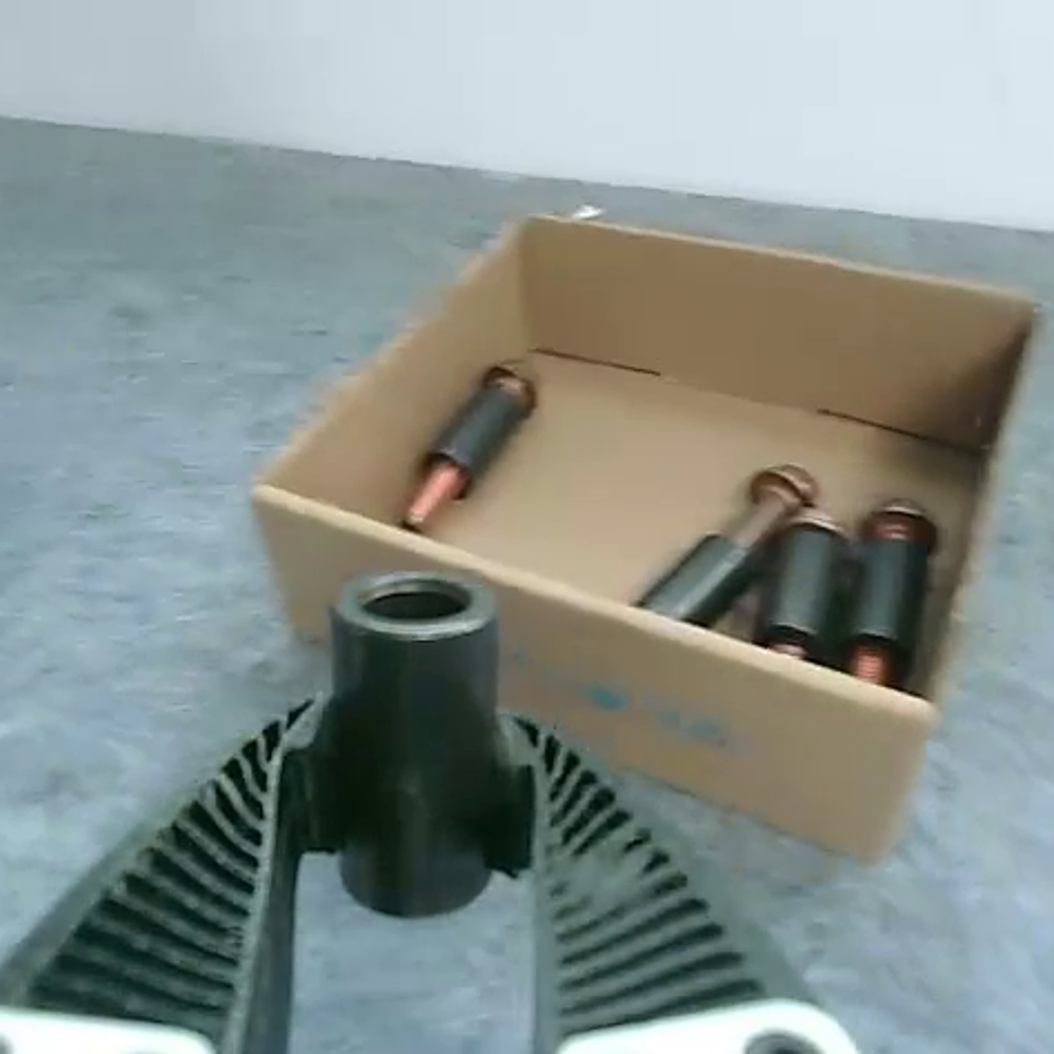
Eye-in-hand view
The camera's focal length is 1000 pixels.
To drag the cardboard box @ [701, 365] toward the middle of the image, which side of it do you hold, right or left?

left

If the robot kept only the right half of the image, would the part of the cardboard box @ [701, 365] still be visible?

yes

